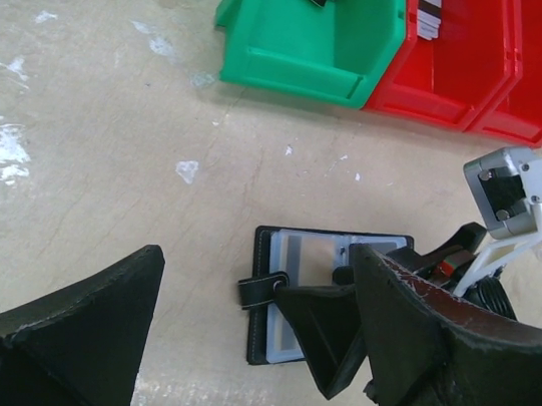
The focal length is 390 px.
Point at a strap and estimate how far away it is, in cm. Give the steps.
Pixel: (256, 290)
Edge pixels: (240, 295), (287, 284)
Size in pixels = sqrt((287 - 240)^2 + (295 - 284)^2) = 48 px
Real size: about 3.6 cm
Depth = focal length * real size / size in pixels = 390 * 3.6 / 48 = 29.2 cm
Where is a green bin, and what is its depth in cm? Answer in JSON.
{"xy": [330, 53], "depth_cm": 34.0}
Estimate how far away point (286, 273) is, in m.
0.29
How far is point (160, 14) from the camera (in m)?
0.28
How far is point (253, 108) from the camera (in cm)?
30.9
